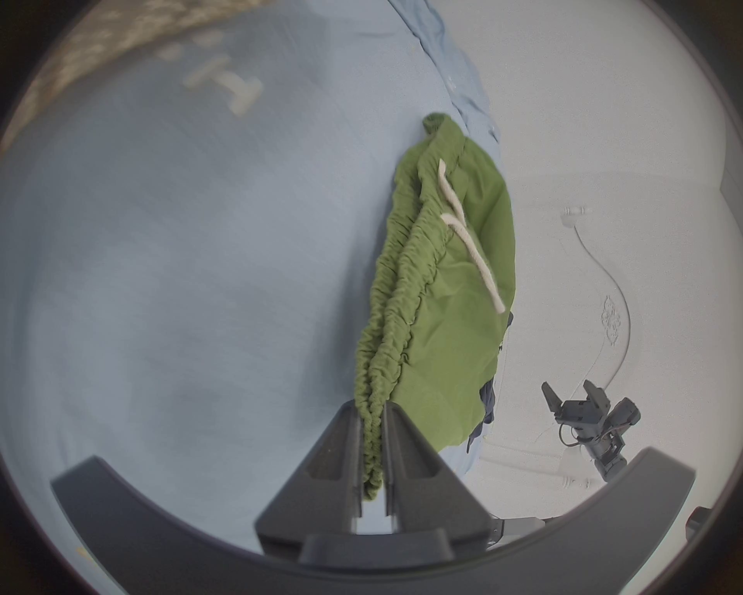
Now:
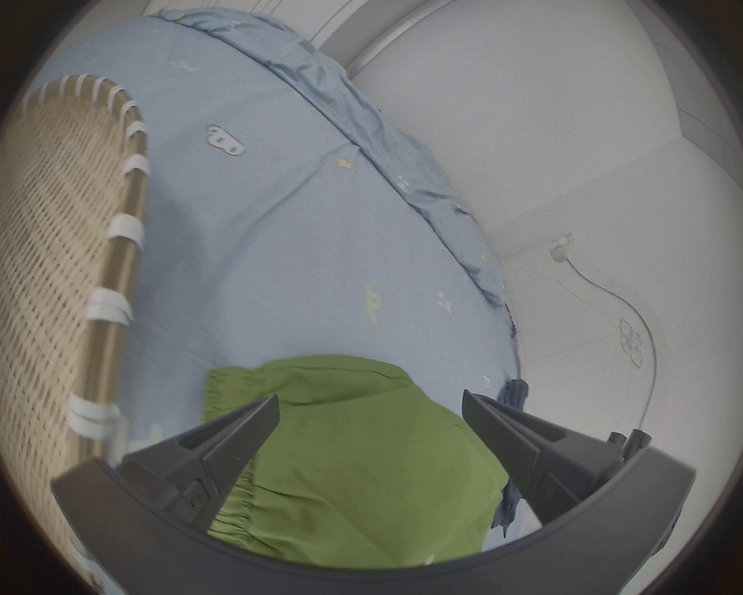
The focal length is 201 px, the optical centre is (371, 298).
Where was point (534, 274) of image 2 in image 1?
[541, 229]
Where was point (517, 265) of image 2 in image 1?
[526, 216]
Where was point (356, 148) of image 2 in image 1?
[417, 39]
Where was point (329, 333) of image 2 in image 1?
[400, 131]
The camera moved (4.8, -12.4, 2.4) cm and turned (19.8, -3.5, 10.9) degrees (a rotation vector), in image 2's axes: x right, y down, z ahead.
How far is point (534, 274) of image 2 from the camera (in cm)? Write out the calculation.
Same point in image 1: (541, 229)
Lens distortion: too large to triangulate
Estimated depth: about 96.0 cm
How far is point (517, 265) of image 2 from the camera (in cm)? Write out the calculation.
Same point in image 1: (526, 216)
Lens distortion: too large to triangulate
Estimated depth: about 108.4 cm
